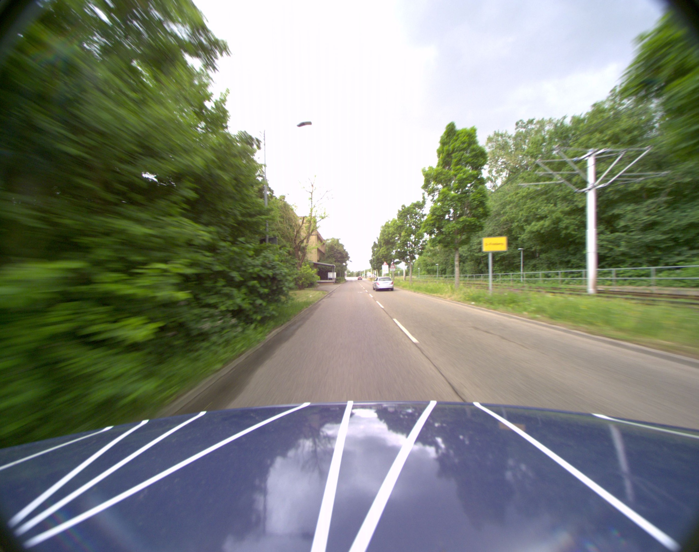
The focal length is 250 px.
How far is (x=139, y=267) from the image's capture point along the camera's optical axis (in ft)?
10.7

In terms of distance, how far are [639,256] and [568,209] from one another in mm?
5550

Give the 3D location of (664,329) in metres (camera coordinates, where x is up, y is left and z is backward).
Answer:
(-1.01, -6.29, -4.93)

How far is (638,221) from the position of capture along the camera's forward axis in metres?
16.6

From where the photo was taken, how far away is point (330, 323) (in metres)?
8.84

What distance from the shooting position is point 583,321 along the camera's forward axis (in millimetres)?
6096

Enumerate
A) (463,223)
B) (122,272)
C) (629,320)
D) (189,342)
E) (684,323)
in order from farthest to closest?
(463,223) → (629,320) → (684,323) → (189,342) → (122,272)

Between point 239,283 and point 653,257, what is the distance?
2545 cm

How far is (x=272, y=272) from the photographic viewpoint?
22.5 feet

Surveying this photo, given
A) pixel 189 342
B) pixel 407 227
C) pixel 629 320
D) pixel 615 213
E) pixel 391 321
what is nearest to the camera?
pixel 189 342

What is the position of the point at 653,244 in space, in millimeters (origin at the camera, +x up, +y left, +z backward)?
(2215, -19732, -15982)

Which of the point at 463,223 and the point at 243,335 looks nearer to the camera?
the point at 243,335

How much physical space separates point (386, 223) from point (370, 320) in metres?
23.0

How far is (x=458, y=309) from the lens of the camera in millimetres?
10721

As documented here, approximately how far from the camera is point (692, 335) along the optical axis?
4418 millimetres

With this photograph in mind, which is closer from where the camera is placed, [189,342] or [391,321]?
[189,342]

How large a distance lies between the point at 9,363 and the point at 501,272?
39.5 metres

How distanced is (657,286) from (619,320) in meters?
16.3

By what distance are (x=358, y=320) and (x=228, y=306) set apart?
476 centimetres

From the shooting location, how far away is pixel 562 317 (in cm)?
670

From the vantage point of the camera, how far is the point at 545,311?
7.39 meters

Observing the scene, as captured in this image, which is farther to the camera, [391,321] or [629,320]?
[391,321]

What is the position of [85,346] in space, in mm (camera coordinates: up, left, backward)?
(-641, 2525, -2339)
